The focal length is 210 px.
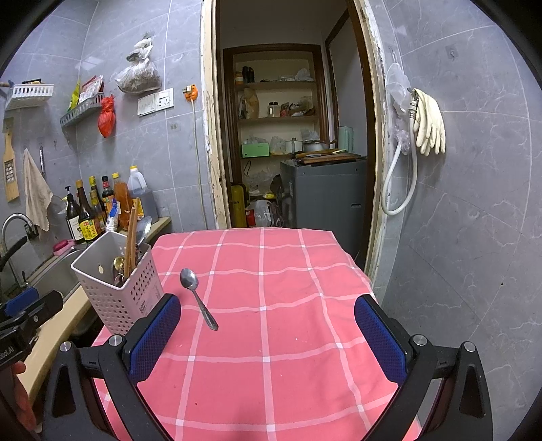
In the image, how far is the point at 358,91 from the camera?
1.050 meters

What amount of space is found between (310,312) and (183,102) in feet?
2.674

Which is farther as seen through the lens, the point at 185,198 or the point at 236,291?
the point at 185,198

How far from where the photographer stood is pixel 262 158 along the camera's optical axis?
6.381 feet

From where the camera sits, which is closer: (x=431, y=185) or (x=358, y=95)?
(x=431, y=185)

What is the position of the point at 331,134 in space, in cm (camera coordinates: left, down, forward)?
(-60.0, -95.7, 173.1)

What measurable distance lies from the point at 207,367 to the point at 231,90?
2.060m

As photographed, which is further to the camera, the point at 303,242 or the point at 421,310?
the point at 421,310

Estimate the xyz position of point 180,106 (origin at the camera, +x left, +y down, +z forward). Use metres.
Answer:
(0.340, -0.502, 0.639)

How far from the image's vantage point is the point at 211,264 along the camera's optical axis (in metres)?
0.450

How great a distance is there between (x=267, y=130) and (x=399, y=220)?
1564 mm

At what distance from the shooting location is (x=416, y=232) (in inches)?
28.43

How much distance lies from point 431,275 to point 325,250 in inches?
20.91

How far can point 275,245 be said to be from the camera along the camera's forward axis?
530mm

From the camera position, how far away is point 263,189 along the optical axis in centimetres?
206.0

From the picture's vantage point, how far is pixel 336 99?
1483 millimetres

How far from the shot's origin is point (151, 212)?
74.4cm

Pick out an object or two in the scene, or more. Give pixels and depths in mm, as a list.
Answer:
- caddy (118, 292): 185 mm
- worktop (288, 339): 275 mm
- whole loose spoon (197, 299): 359 mm
